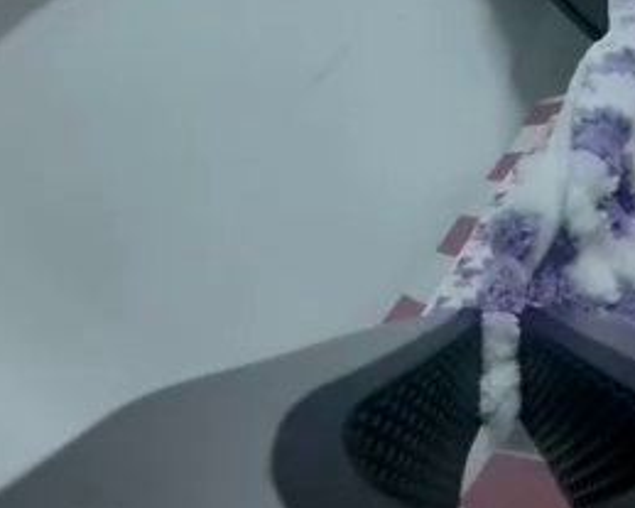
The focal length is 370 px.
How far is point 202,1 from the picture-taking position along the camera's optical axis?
44.1cm

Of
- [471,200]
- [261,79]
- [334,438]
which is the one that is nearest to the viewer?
[334,438]

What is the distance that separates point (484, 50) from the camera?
561 millimetres

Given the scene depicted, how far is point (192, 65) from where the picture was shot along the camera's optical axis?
455 millimetres

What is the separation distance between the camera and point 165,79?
0.451m

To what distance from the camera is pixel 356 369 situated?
8.5 centimetres

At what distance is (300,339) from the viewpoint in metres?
0.541

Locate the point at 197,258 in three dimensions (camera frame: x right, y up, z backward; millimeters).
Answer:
(-145, -9, -496)

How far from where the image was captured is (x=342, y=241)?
54.1 cm

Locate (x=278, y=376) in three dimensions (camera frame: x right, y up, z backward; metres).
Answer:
(-0.009, -0.026, -0.088)

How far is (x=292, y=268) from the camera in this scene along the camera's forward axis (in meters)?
0.529

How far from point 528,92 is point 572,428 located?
0.723m

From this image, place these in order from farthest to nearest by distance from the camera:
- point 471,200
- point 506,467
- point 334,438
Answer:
1. point 471,200
2. point 506,467
3. point 334,438

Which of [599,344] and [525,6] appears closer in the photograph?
[599,344]

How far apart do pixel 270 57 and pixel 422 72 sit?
241 mm

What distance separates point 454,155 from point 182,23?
1.464 ft

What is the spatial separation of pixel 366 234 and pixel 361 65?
250 millimetres

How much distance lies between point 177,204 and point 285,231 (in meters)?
0.135

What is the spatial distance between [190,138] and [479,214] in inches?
15.44

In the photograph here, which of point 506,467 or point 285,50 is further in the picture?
point 285,50

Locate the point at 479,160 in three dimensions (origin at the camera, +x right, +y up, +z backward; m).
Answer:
(0.270, 0.153, -0.588)

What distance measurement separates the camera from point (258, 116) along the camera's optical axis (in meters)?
0.487
